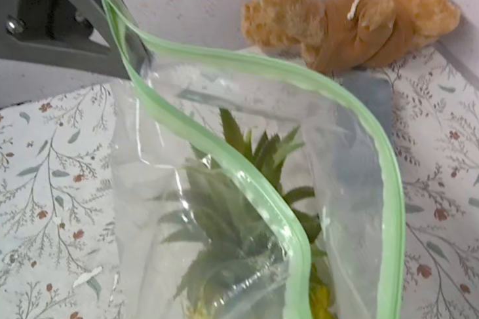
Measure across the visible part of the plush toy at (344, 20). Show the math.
Real size ≈ 30.9 cm
Opposite edges: (242, 17), (456, 25)
Size in pixels = √((456 − 242)² + (25 − 17)²) = 214 px
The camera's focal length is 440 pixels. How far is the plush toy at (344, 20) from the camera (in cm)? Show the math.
Depth = focal length × real size ÷ size in pixels = 440 × 30.9 ÷ 214 = 63.5 cm
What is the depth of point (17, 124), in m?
0.611
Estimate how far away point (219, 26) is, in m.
0.772
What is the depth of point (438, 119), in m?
0.613
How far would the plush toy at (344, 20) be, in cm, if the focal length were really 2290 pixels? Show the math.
Depth = focal length × real size ÷ size in pixels = 2290 × 30.9 ÷ 214 = 330.7 cm
